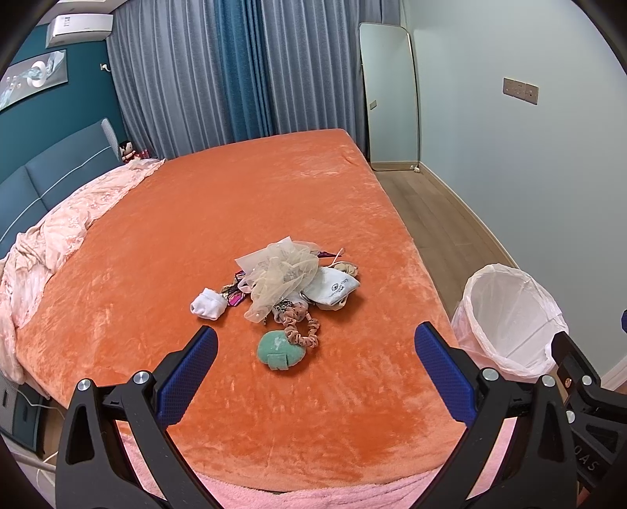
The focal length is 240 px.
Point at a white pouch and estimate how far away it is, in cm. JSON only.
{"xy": [331, 288], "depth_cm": 40.4}
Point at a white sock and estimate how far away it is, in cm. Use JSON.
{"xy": [209, 304], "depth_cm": 40.6}
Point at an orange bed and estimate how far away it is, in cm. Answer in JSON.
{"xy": [274, 188], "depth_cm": 82.0}
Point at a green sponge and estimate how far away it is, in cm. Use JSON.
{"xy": [280, 349], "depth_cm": 32.3}
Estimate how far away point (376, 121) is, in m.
1.873
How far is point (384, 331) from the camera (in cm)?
36.2
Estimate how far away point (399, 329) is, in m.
0.362
